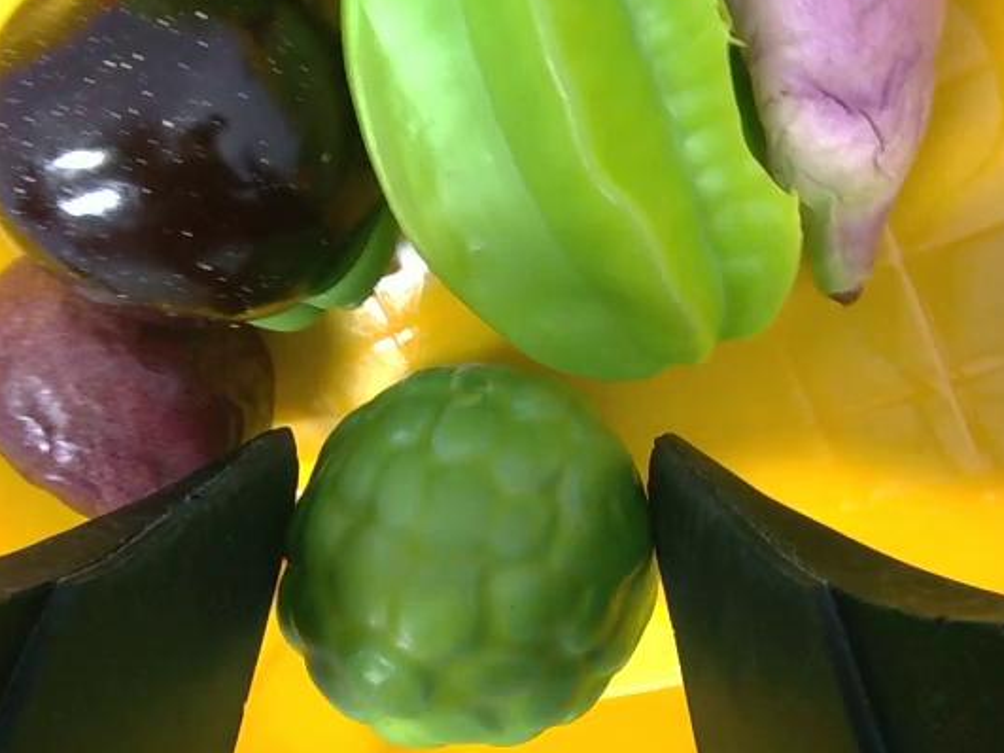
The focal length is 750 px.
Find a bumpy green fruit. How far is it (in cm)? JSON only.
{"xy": [469, 585], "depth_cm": 11.4}
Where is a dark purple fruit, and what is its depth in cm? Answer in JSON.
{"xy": [108, 402], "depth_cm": 13.9}
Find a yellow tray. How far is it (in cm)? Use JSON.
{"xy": [916, 419], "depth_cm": 15.2}
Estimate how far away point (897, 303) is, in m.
0.143
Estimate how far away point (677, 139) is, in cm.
9.9
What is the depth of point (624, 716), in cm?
19.8
